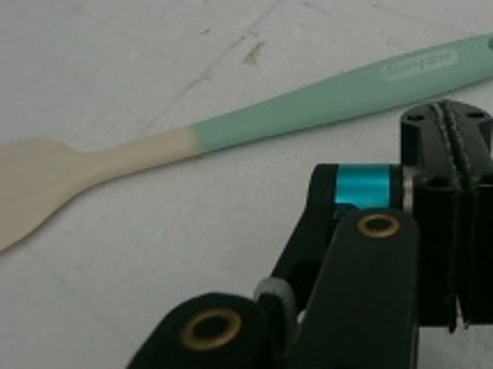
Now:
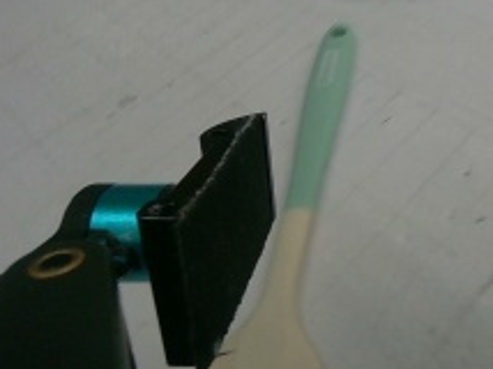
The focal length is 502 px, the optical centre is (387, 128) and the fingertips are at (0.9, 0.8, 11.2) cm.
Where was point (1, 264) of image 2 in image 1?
out of view
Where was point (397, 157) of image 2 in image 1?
out of view
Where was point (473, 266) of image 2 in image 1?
[190, 68]
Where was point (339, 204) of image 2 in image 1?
[86, 36]
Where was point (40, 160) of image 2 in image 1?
out of view
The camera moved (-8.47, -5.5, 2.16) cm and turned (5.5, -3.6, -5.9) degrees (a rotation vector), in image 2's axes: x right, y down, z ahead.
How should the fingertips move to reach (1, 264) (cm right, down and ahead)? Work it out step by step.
In image 1: out of view, so can't triangulate
Estimated depth ~ 18.2 cm
Right of the camera ~ -14.2 cm
Down from the camera ~ 5.0 cm
From the fingertips = (right, down, depth) - fingertips = (-14.2, 5.0, 18.2) - (0.9, 0.8, 11.2) = (-15.1, 4.2, 7.0) cm
Between the fingers? no
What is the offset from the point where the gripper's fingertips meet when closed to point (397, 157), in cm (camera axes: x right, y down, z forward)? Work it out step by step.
In image 1: out of view, so can't triangulate
Estimated depth ~ 19.4 cm
Right of the camera = (x - centre x) * depth / focal length = (397 - 387) * 19.4 / 502 = 0.4 cm
Down from the camera = (y - centre y) * depth / focal length = (157 - 128) * 19.4 / 502 = 1.1 cm
From the fingertips = (right, down, depth) - fingertips = (0.4, 1.1, 19.4) - (0.9, 0.8, 11.2) = (-0.5, 0.3, 8.2) cm
Between the fingers? no
